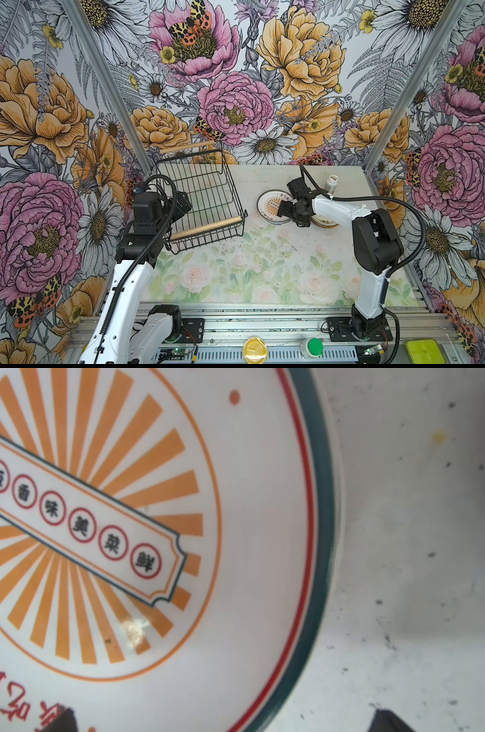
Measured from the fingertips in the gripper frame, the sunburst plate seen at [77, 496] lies 51 mm left, 53 mm up and 47 mm forward.
